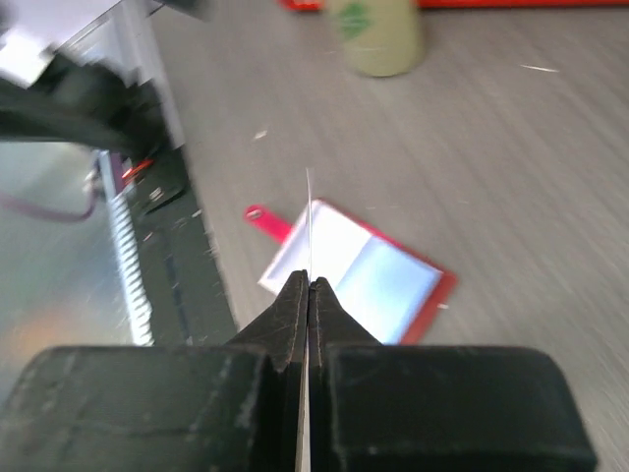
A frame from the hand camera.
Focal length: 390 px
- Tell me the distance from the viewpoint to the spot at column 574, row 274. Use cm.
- roughly 30.0 cm
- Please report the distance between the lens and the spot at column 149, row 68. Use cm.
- roughly 55.4 cm
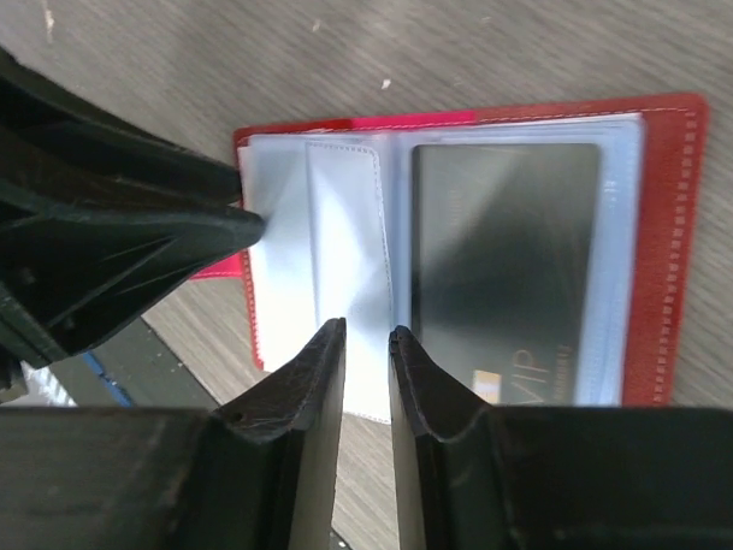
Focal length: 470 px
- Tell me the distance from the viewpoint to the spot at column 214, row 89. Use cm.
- roughly 19.3 cm
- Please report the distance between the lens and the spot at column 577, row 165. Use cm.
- roughly 12.3 cm
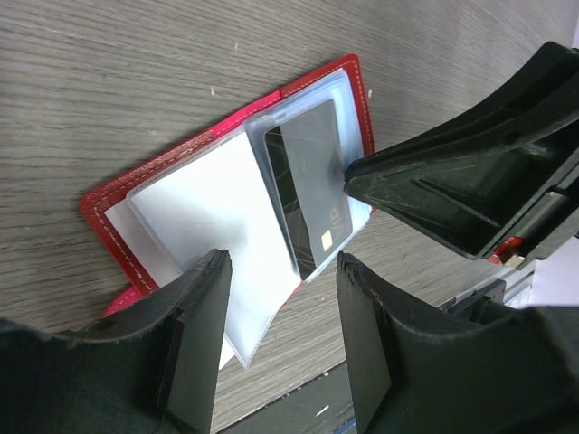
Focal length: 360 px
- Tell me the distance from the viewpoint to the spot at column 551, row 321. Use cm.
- roughly 3.5 cm
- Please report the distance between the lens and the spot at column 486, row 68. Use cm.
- roughly 33.8 cm
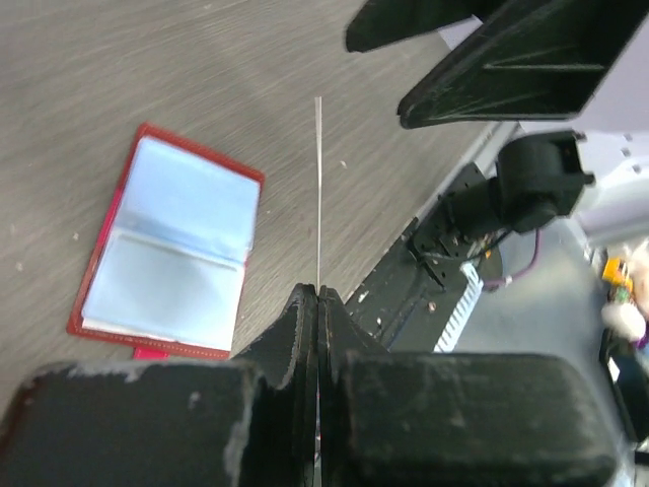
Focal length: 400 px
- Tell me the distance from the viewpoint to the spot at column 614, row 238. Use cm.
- roughly 68.4 cm
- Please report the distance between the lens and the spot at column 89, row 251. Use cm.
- roughly 25.5 cm
